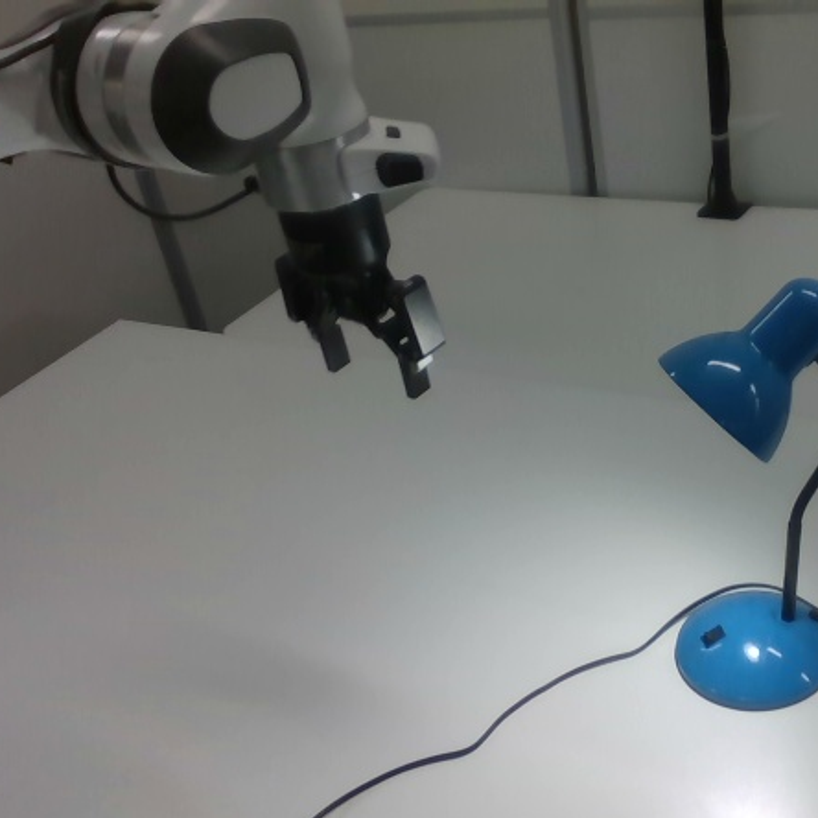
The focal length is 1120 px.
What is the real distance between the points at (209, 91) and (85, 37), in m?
0.101
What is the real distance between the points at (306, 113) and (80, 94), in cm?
13.8
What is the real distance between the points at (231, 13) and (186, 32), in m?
0.034
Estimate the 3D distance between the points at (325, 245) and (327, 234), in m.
0.008
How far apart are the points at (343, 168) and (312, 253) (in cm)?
7.2
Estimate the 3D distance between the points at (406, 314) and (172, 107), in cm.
22.7
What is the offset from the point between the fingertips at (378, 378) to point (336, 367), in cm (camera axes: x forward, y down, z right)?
1.9, -1.0, -3.9
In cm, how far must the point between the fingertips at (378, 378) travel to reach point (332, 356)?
4.6
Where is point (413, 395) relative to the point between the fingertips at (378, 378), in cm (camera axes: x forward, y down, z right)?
-3.4, 1.5, 3.3
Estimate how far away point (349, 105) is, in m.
0.765
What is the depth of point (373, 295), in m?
0.838
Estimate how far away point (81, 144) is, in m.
0.722
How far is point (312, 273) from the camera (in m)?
0.823
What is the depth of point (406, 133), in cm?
79.9
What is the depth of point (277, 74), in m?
0.690
